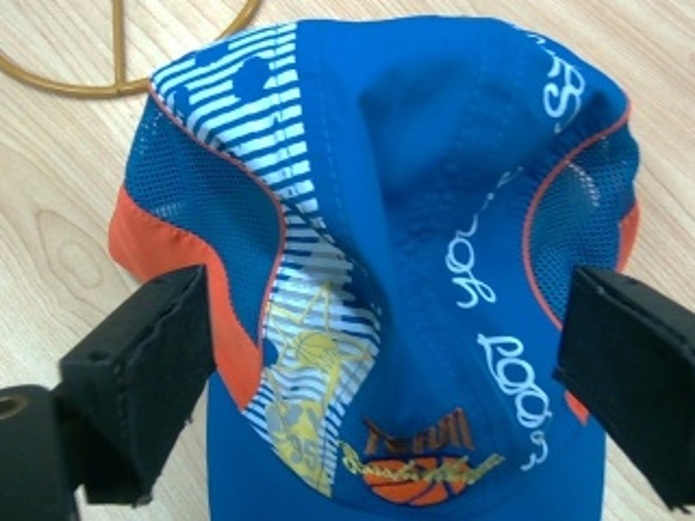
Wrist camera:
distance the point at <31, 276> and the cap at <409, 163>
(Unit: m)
About 0.176 meters.
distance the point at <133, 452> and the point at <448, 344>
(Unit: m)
About 0.083 meters.
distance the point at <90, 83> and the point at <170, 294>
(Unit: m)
About 0.187 meters.
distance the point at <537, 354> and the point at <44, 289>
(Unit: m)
About 0.194 meters.
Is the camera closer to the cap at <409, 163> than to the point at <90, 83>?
yes
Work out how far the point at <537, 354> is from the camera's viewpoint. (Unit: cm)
I'd say 13.7 centimeters.
